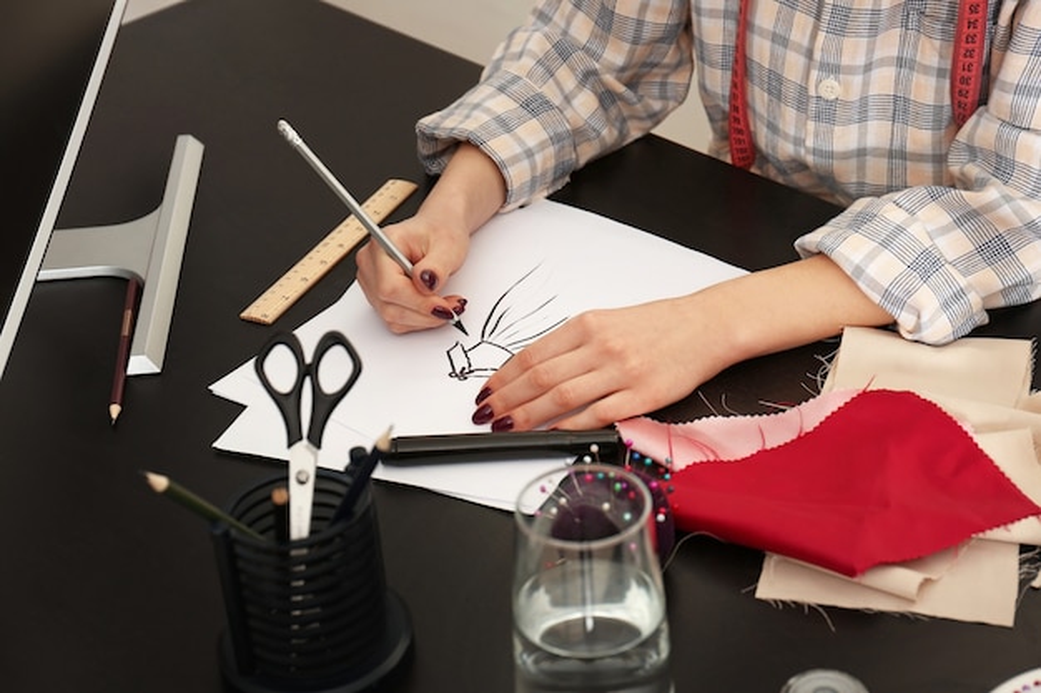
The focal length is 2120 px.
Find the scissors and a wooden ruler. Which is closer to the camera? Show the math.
Scissors: pixel (295, 409), depth ≈ 129.4 cm
Wooden ruler: pixel (325, 255), depth ≈ 166.8 cm
Compare the depths: 129.4 < 166.8
Answer: scissors
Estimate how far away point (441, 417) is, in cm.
148.8
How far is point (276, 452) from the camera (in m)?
1.469
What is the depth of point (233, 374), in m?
1.546
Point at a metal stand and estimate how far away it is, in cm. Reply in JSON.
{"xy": [138, 256], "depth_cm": 166.5}
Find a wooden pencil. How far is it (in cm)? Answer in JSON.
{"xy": [195, 502], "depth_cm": 121.5}
